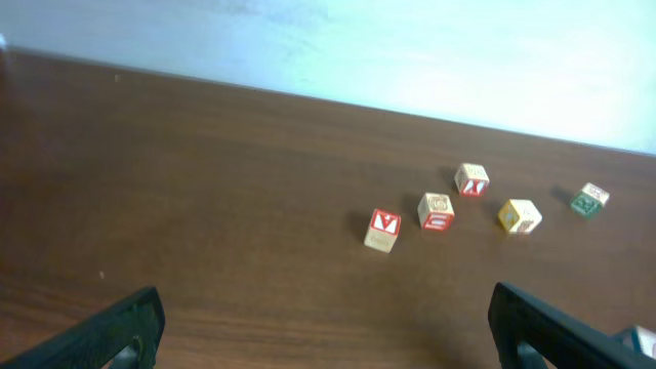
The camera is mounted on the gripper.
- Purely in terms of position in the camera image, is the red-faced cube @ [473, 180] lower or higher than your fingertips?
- Higher
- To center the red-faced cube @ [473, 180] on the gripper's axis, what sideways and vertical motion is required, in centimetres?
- 19.2 cm to the right and 11.7 cm down
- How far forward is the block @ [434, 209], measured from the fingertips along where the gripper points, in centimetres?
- About 26.3 cm
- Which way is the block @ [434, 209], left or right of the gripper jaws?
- Right
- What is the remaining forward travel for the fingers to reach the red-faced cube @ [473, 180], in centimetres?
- About 32.7 cm
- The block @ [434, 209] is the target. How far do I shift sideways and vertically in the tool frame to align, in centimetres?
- 12.3 cm to the right and 12.3 cm down
